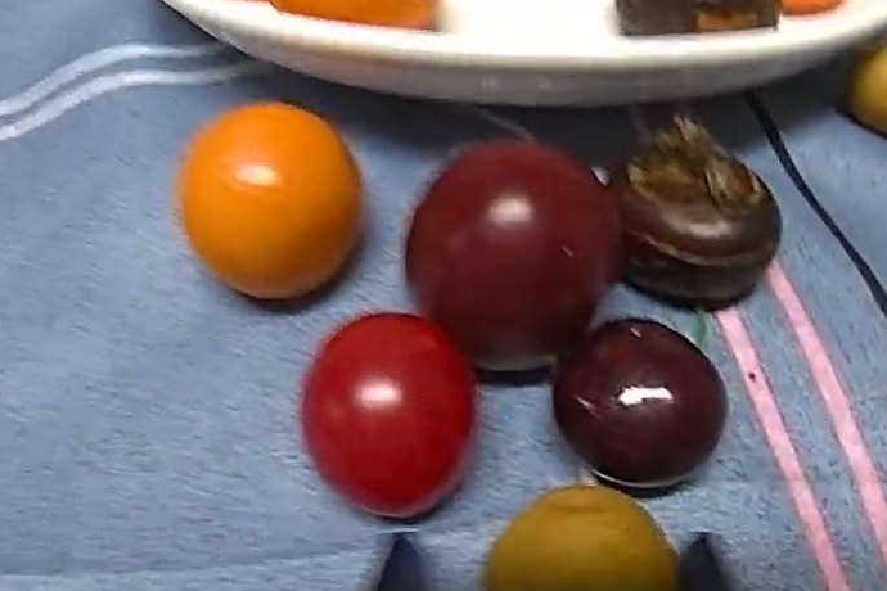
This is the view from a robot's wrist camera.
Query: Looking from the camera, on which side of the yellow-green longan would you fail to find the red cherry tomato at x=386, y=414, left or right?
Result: right
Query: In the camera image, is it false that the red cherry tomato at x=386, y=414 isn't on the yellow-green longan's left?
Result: yes
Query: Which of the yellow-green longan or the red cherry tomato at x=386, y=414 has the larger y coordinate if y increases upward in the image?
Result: the red cherry tomato
